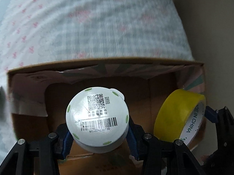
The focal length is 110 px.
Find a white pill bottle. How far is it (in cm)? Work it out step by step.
Position in the image: (97, 119)
Endpoints: (65, 120), (129, 120)
Apparent size = 129 - 65 = 64 px
True size ≈ 5.1 cm
Depth = focal length · true size / apparent size = 110 · 5.1 / 64 = 8.8 cm
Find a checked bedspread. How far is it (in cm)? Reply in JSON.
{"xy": [91, 23], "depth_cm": 20.4}
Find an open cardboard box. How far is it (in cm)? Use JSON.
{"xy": [29, 92], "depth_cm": 12.8}
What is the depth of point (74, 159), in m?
0.175
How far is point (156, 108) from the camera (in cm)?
22.2
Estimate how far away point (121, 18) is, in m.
0.216
